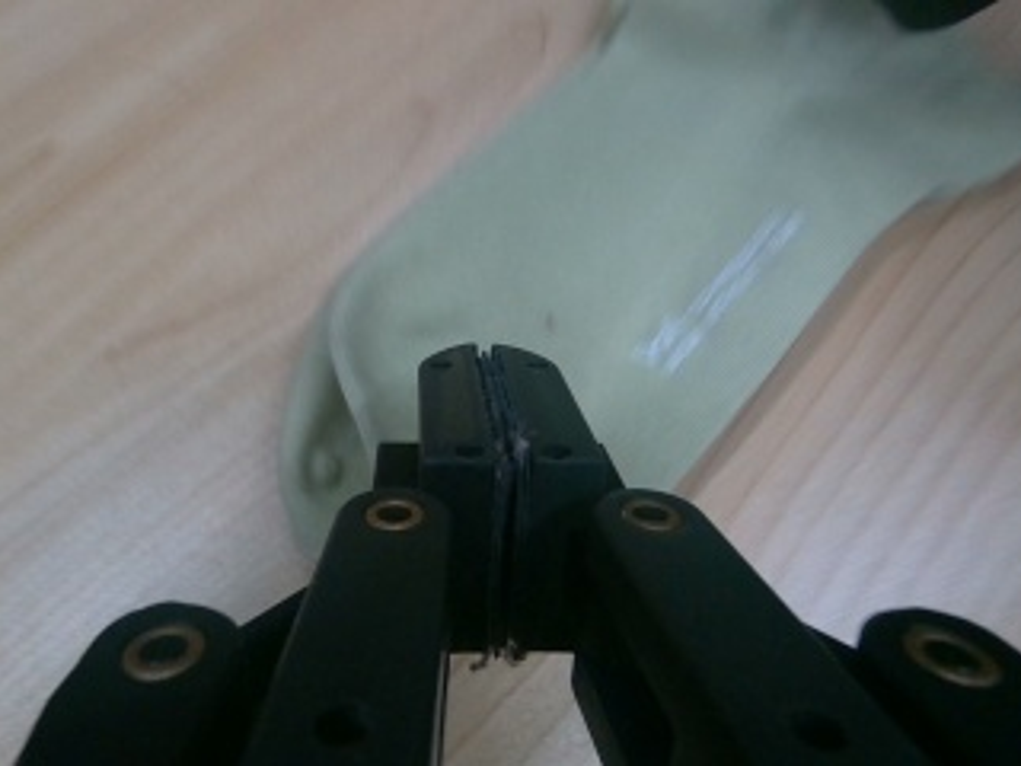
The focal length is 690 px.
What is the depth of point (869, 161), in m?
0.160
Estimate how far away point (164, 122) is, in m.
0.175
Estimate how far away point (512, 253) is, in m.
0.150
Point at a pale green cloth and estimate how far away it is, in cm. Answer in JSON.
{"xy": [636, 244], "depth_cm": 15.1}
